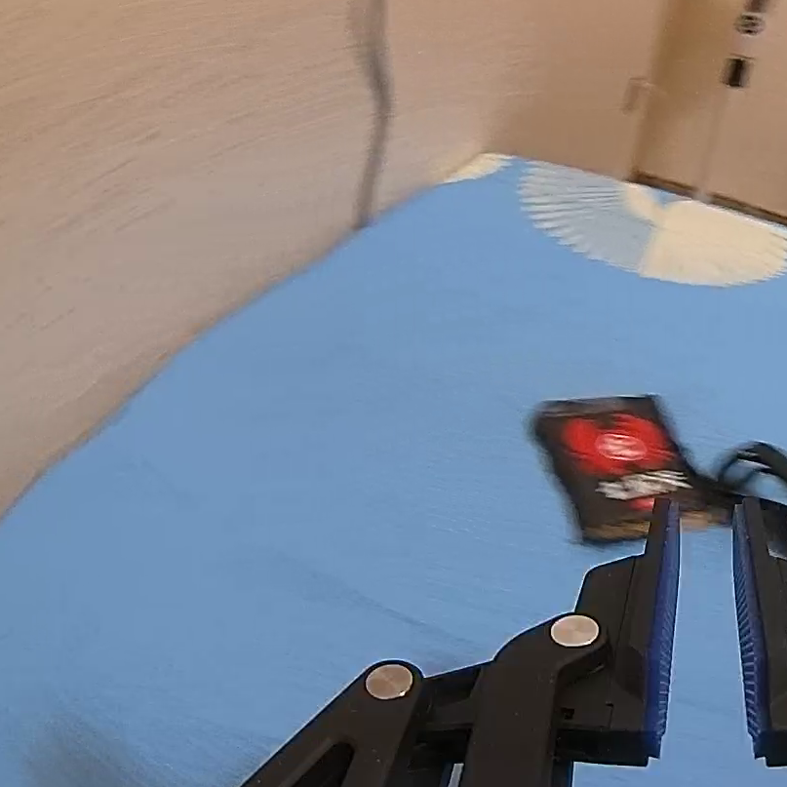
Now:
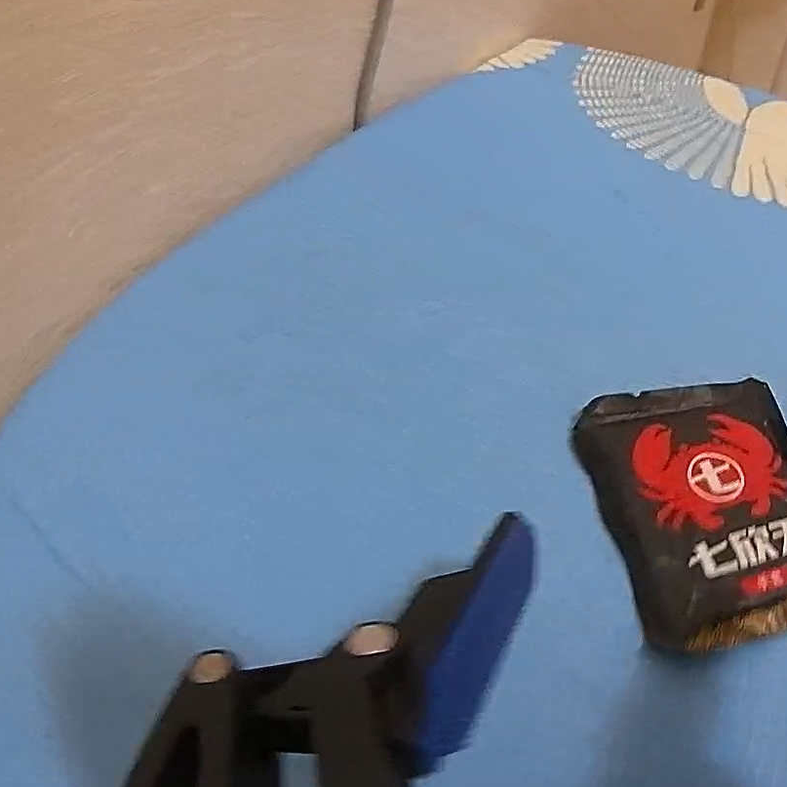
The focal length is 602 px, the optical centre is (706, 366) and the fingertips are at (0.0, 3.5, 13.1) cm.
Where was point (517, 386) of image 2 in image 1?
[483, 400]
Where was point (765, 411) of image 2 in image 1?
[656, 413]
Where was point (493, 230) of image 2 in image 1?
[467, 304]
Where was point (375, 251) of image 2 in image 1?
[388, 317]
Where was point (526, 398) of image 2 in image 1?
[489, 407]
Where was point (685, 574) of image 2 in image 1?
[598, 498]
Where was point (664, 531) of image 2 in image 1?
[583, 475]
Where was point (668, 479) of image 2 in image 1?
[587, 447]
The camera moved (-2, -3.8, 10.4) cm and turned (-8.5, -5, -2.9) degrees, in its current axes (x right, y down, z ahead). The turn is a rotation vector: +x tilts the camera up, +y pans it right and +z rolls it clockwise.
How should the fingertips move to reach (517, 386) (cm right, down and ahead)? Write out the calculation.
Same point in image 1: (483, 400)
Lens distortion: small
With the camera's turn undone = (483, 400) rotated by (8.5, 5, 2.9) degrees = (541, 301)
Shift in y = 301 - 386 = -85 px
Pixels from centre = 301 - 366 = -65 px
Depth = (focal length × move down - pixels from centre × move ahead) / shift = (602 × (-3.8) - (-65) × 10.4) / (-85) = (-2287.6 - (-676)) / (-85) = -1611.6 / (-85) = 19.0 cm
Right of the camera ≈ -6.2 cm
Down from the camera ≈ 0.6 cm
From the fingertips = (right, down, depth) - fingertips = (-6.2, 0.6, 19.0) - (0.0, 3.5, 13.1) = (-6.2, -2.9, 5.9) cm
Between the fingers? no
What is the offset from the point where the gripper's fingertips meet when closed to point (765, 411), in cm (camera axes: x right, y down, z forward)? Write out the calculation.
Same point in image 1: (656, 413)
Lens distortion: small
With the camera's turn undone = (656, 413) rotated by (8.5, 5, 2.9) degrees = (709, 322)
Shift in y = 322 - 411 = -89 px
Pixels from centre = 322 - 366 = -44 px
Depth = (focal length × move down - pixels from centre × move ahead) / shift = (602 × (-3.8) - (-44) × 10.4) / (-89) = (-2287.6 - (-457.6)) / (-89) = -1830 / (-89) = 20.6 cm
Right of the camera = (x - centre x) × depth / focal length = (765 - 706) × 20.6 / 602 = 2.0 cm
Down from the camera = (y - centre y) × depth / focal length = (411 - 366) × 20.6 / 602 = 1.5 cm
From the fingertips = (right, down, depth) - fingertips = (2.0, 1.5, 20.6) - (0.0, 3.5, 13.1) = (2.0, -2.0, 7.5) cm
Between the fingers? no
